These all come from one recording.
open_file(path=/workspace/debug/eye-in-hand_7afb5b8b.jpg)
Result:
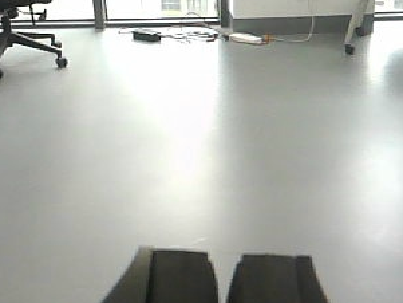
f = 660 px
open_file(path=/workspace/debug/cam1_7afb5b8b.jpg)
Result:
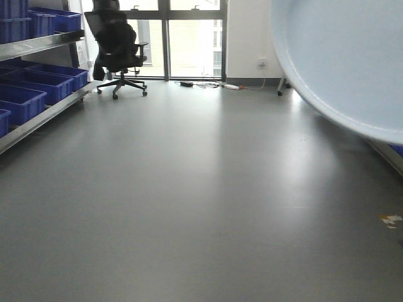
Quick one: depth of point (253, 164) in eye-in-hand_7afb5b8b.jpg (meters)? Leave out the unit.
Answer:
2.44
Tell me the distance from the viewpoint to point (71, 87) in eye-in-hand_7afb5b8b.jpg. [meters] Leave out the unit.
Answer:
3.36
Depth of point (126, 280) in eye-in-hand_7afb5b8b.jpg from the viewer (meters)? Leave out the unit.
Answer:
0.10
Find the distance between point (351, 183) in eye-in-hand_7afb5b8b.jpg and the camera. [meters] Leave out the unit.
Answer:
2.28
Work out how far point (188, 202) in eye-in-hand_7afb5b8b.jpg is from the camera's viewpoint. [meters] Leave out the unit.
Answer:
2.18
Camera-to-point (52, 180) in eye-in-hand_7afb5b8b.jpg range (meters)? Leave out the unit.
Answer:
2.37
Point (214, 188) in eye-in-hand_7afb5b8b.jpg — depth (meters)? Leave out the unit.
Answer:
2.28
